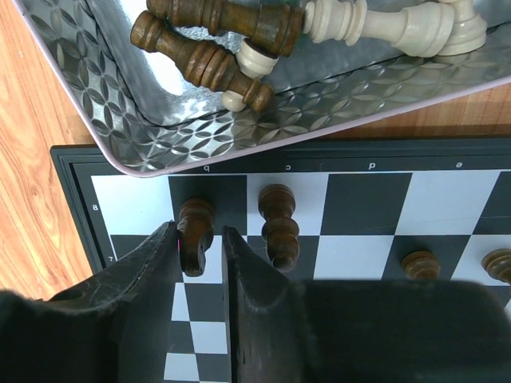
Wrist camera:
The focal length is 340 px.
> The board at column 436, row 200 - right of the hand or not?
Yes
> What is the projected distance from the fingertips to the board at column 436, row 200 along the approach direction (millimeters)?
13 mm
